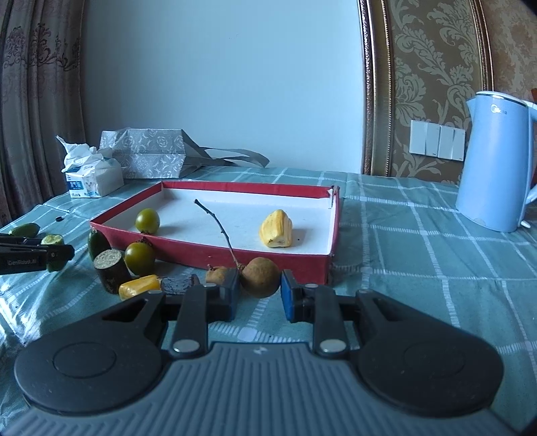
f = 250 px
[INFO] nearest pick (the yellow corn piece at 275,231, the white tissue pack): yellow corn piece
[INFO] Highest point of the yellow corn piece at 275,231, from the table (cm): 3.2
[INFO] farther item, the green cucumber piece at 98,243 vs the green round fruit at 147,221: green round fruit
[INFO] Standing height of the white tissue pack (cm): 11.7
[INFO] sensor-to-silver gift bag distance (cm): 57.4
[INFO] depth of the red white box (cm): 32.3
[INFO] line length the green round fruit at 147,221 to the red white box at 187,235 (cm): 5.8
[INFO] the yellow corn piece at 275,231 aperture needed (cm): 3.9
